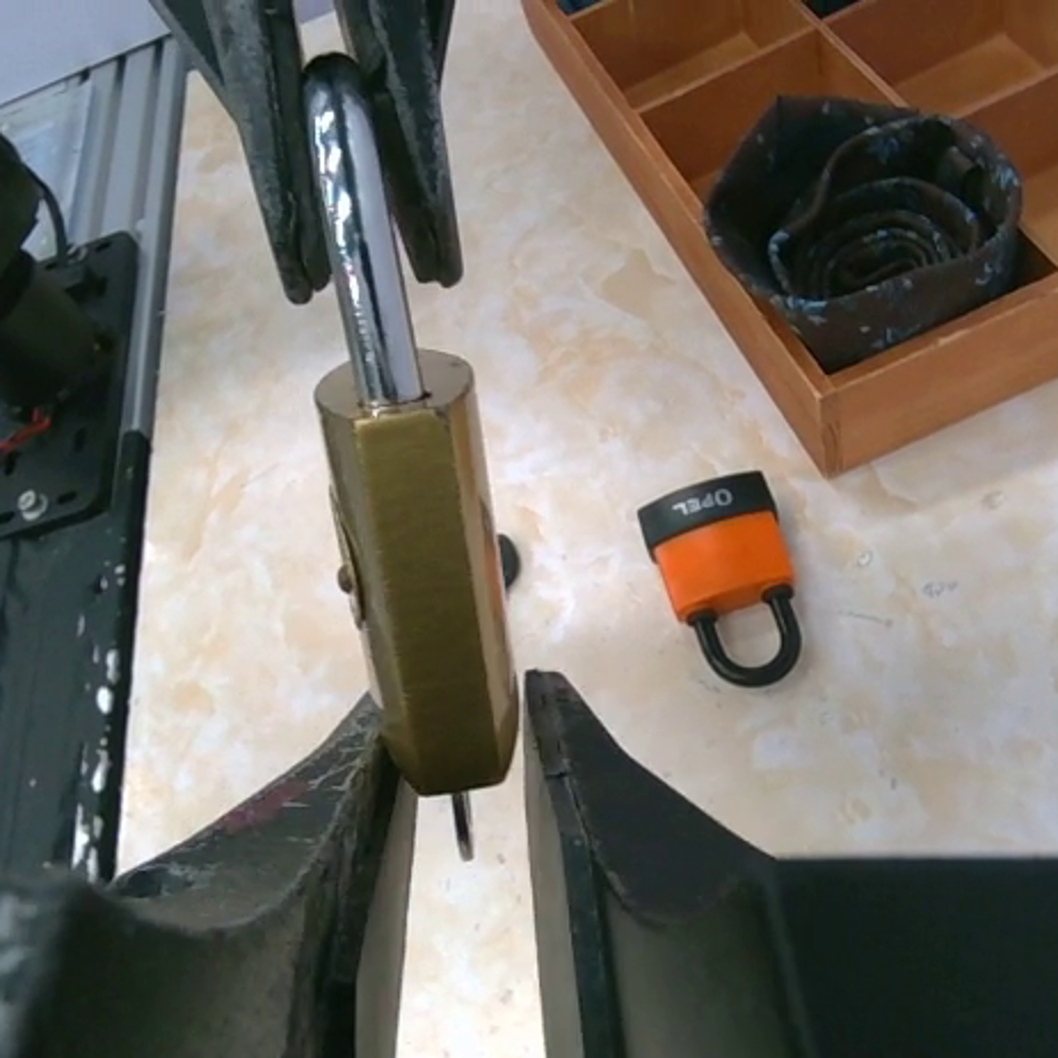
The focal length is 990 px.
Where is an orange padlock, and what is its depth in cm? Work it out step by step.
Location: (714, 542)
Edges: (673, 604), (792, 564)
Span in pixels = √((792 − 673)² + (604 − 564)²) = 126 px
Actual span ≈ 4.1 cm
Depth = focal length × actual span / span in pixels = 990 × 4.1 / 126 = 32.2 cm
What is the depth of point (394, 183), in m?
0.096
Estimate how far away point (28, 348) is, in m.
0.477
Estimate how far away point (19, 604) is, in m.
0.450
